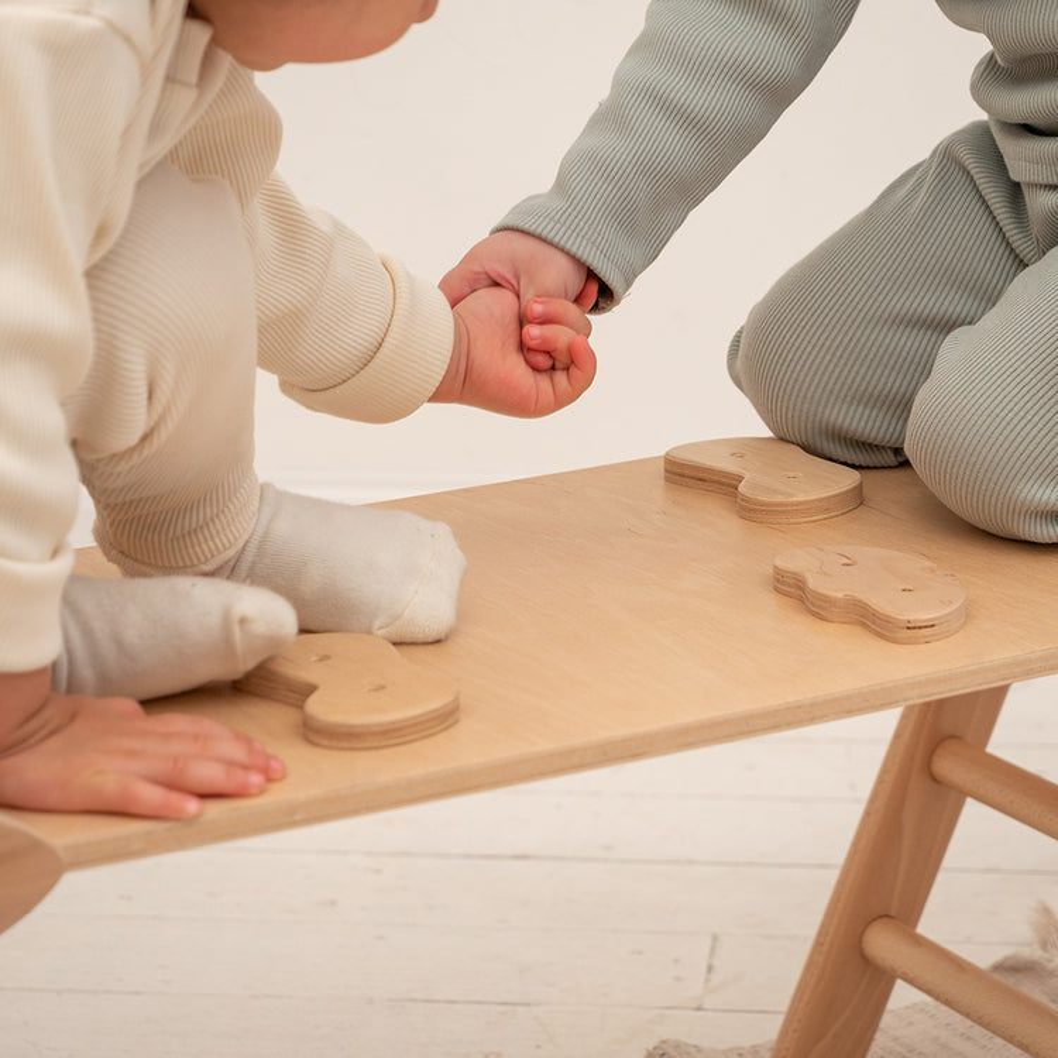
Q: need width of the white sock near (354,567)
Answer in a sentence.
A: The physical width of the white sock near (354,567) comes out to 0.060 m.
Q: I'd like the real length of the cuff of sleeve near (394,359), please. Answer in a sentence.
A: From one end to the other, the cuff of sleeve near (394,359) is roughly 0.081 m.
Q: what is distance between the wooden stepping stone near (354,691) and the cuff of sleeve near (394,359)
Answer in a sentence.
A: Between the wooden stepping stone near (354,691) and the cuff of sleeve near (394,359), the distance is 0.235 m.
Q: I want to know how far the white sock near (354,567) is from the camera. Answer in a sentence.
A: From the lens, the white sock near (354,567) is about 1.163 m away.
